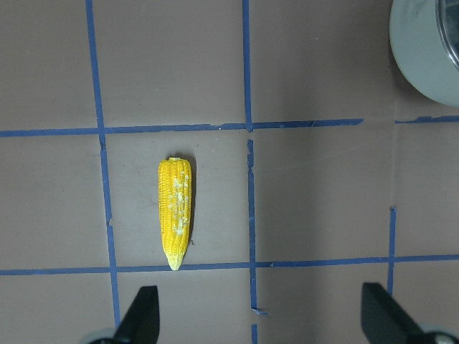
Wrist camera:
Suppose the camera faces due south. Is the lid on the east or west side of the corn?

west

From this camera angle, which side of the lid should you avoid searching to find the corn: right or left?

right

